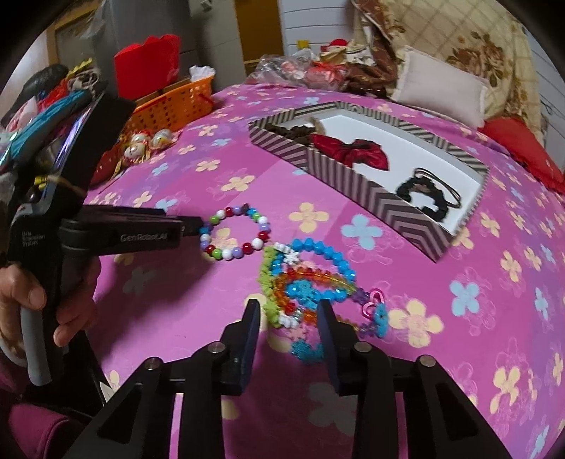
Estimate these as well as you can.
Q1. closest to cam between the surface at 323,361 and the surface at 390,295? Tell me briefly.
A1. The surface at 323,361.

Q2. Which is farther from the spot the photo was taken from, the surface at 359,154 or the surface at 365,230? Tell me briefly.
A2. I'd go with the surface at 359,154.

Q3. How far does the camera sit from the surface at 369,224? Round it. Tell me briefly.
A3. I'd estimate 20 cm.

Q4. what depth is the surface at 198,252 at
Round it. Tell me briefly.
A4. I'd estimate 19 cm.

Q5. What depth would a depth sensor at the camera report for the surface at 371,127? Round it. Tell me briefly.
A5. Somewhere near 34 cm.

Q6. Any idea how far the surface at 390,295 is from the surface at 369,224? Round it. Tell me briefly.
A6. It's about 8 cm.

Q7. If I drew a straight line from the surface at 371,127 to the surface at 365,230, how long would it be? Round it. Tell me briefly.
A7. About 28 cm.

